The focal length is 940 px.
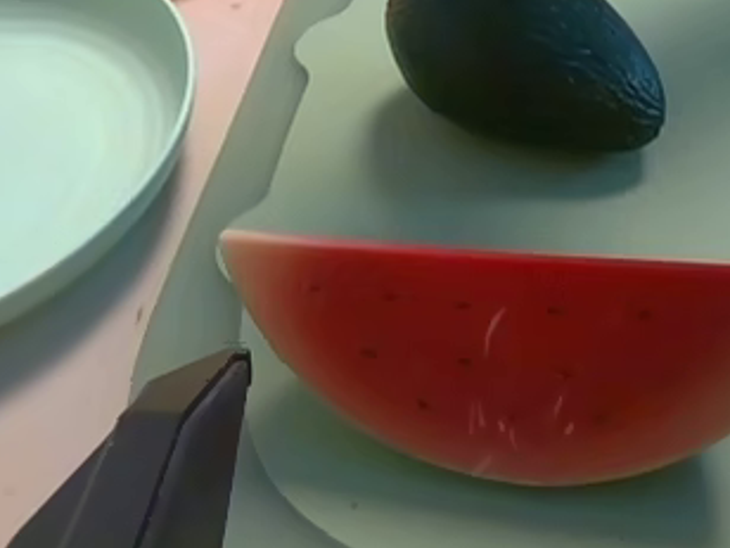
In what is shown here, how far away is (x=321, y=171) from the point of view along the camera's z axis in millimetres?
294

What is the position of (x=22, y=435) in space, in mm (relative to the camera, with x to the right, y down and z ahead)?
(-88, 42, 245)

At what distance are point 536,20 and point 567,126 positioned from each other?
3.1cm

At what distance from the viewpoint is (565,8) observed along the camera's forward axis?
26.4 centimetres

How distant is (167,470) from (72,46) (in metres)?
0.282

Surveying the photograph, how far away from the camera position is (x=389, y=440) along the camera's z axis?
0.206 metres

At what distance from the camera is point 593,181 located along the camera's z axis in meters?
0.277

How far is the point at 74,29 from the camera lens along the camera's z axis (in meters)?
0.350

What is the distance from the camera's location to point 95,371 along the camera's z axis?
255 mm

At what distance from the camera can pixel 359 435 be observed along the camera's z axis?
0.225 m

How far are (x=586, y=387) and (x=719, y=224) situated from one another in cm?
10.0

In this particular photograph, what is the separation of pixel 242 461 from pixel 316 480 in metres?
0.020

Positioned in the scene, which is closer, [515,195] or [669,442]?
[669,442]

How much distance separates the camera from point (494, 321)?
18.4cm

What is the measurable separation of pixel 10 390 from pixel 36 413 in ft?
0.040

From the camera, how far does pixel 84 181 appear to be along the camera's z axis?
299 millimetres

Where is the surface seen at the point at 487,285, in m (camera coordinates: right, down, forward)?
(0.024, 0.002, 0.181)

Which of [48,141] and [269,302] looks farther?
[48,141]

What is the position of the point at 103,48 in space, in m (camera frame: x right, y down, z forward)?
(-0.091, -0.078, 0.342)

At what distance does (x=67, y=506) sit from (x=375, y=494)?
0.131 meters

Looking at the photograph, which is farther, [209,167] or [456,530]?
[209,167]
